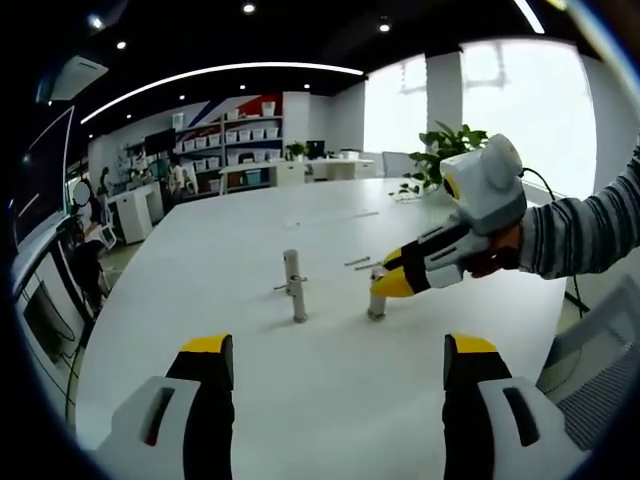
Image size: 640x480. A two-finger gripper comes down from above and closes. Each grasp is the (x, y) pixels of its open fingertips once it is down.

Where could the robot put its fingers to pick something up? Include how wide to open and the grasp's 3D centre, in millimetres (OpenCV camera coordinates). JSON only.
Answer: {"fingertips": [[279, 291], [320, 308]], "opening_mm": 58, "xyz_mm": [-40, 62, 237]}

